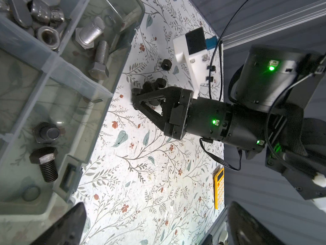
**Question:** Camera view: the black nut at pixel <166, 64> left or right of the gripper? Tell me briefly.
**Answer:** For alignment with the black nut at pixel <166, 64>, the direction of travel is right.

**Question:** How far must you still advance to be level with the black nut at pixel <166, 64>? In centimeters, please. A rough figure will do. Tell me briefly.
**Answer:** The axial distance from the jaws to the black nut at pixel <166, 64> is 28 centimeters.

